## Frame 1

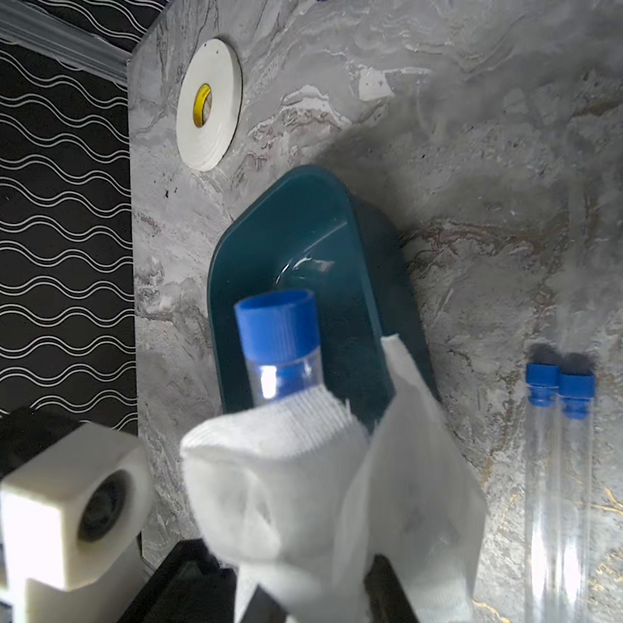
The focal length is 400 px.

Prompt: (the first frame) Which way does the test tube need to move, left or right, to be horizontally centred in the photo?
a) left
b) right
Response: a) left

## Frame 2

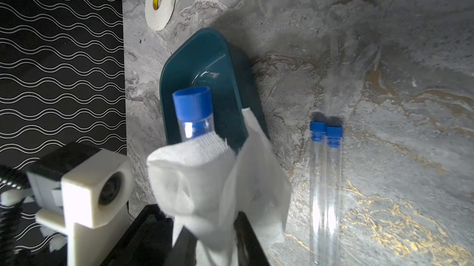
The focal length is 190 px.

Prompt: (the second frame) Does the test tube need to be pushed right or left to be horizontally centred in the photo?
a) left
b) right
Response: a) left

